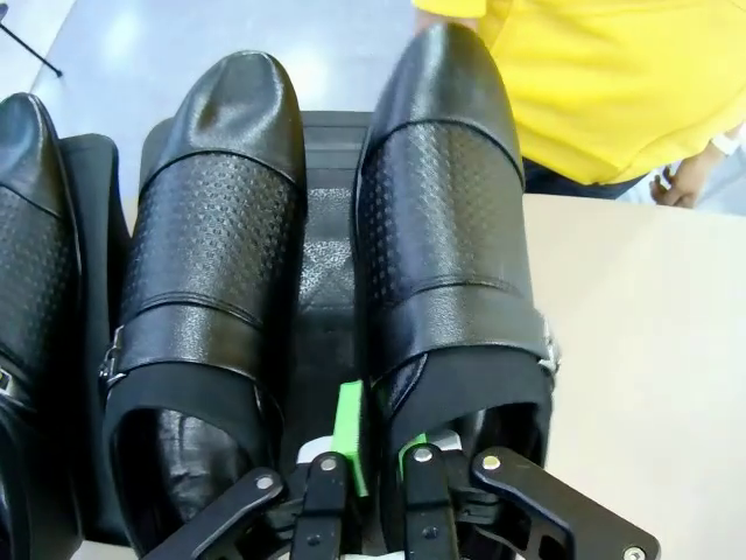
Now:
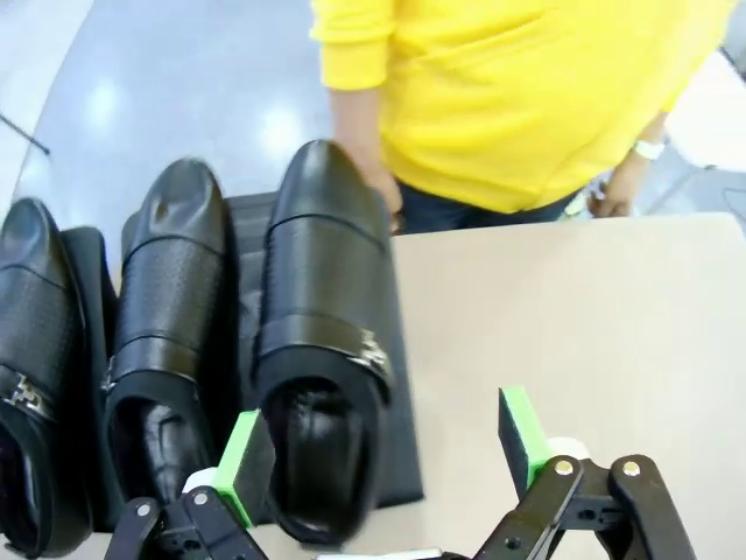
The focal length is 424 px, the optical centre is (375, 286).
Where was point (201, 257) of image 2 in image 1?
[266, 184]
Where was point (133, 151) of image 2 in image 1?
[152, 79]
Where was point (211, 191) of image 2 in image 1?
[283, 94]
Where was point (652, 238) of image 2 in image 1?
[722, 237]
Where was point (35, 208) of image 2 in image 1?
[29, 104]
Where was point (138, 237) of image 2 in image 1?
[169, 150]
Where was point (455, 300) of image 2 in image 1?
[537, 276]
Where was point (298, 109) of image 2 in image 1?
[333, 50]
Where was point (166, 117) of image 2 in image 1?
[190, 46]
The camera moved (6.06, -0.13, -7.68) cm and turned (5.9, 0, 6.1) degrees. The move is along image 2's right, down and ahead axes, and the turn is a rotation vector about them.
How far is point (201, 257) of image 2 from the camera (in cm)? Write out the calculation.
Same point in image 1: (266, 184)
Lens distortion: too large to triangulate
Depth by eye ~ 25.6 cm
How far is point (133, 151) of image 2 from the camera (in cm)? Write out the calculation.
Same point in image 1: (152, 79)
Lens distortion: too large to triangulate
Depth by eye ~ 140.0 cm
